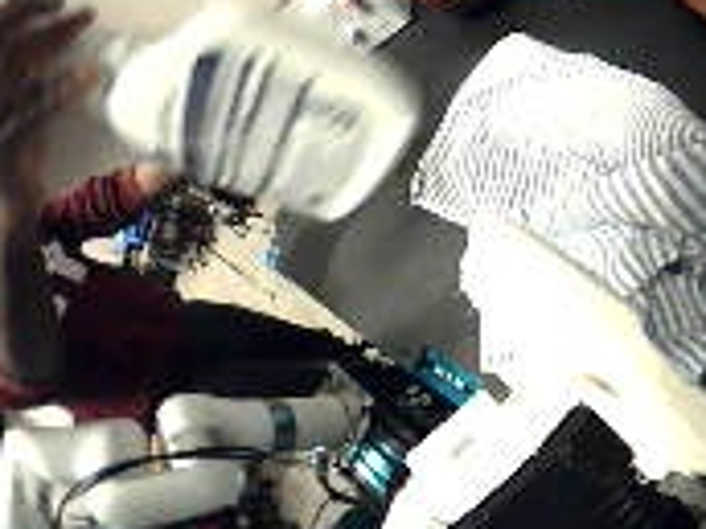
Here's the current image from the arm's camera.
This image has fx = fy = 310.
Query: Say whether point x=617, y=280 is located less than 9 cm from the camera that shot this.
1) Yes
2) No
Result: 2) No
Query: Point x=149, y=22 or point x=391, y=256: which one is nearer the camera?
1) point x=149, y=22
2) point x=391, y=256
Result: 2) point x=391, y=256
Query: At what distance from the camera does point x=371, y=297 appear?
1) 48.2 cm
2) 95.6 cm
Result: 1) 48.2 cm
Query: How much distance separates the camera from point x=408, y=10?
1) 129.1 cm
2) 34.1 cm
3) 53.2 cm
4) 82.8 cm
Result: 3) 53.2 cm
